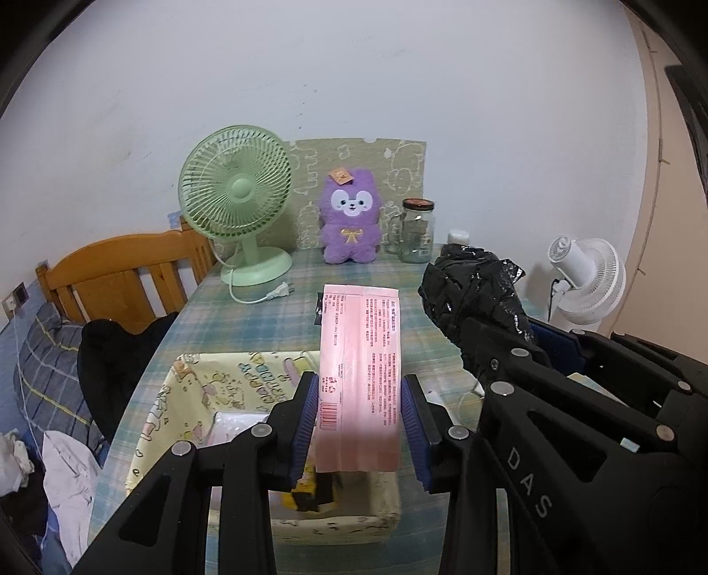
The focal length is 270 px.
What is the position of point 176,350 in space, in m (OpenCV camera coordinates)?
(-0.297, 0.068, 0.375)

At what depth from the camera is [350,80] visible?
462 mm

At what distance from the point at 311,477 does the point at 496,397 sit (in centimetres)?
16.8

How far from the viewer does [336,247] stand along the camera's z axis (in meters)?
0.59

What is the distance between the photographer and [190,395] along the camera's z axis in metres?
0.23

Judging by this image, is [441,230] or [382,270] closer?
[382,270]

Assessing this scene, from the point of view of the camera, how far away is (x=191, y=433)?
0.703 feet

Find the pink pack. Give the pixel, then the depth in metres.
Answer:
(361, 354), 0.125 metres

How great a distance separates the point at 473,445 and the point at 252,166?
48.3 centimetres

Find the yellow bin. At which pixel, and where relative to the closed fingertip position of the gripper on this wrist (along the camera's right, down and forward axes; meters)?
(199, 389), offset (-0.164, 0.050, 0.113)

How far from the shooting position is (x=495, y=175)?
2.030 feet

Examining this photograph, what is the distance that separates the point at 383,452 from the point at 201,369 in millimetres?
211

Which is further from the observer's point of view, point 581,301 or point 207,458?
point 581,301

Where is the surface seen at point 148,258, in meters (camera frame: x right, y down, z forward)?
(-0.605, -0.147, 0.614)

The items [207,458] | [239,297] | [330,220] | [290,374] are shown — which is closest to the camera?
[207,458]

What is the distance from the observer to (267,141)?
0.39m

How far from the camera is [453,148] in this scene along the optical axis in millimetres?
575

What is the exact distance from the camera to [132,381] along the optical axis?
56.7 cm

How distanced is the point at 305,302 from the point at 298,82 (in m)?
0.51
